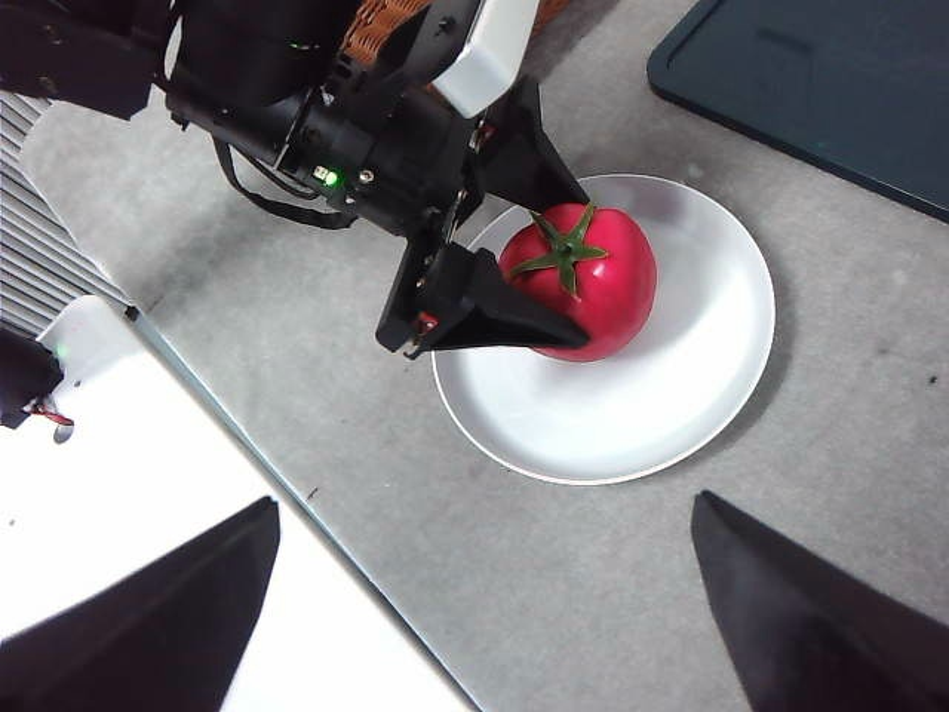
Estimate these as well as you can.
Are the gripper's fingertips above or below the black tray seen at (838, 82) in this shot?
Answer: below
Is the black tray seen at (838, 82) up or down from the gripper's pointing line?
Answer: up
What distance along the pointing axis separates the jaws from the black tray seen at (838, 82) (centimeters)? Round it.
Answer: 31
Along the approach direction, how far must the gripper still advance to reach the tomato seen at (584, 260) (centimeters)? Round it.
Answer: 20
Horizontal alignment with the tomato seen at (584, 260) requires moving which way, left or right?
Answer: right
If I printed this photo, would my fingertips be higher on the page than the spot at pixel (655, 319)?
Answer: no
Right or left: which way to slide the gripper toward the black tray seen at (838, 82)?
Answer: right
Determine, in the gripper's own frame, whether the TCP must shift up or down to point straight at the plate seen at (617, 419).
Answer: down
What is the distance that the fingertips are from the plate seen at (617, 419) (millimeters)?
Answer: 237
